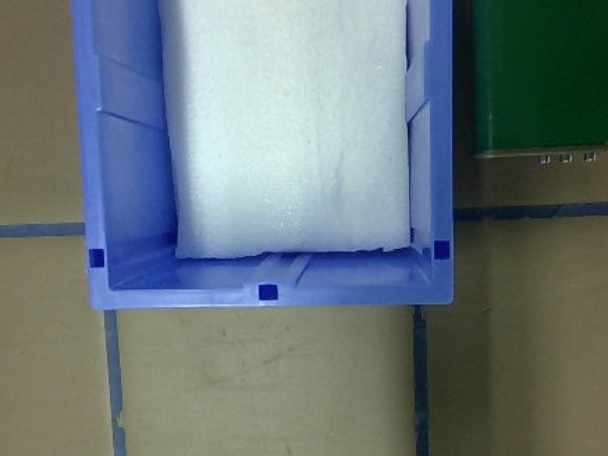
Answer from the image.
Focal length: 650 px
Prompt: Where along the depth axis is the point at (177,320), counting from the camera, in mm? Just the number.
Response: 499

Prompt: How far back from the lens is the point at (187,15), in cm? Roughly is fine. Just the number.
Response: 45

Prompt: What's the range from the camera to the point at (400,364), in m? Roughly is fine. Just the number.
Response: 0.49

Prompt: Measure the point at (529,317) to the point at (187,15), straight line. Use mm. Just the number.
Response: 329

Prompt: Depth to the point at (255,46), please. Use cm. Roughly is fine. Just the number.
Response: 45

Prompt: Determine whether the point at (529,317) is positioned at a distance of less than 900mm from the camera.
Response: yes

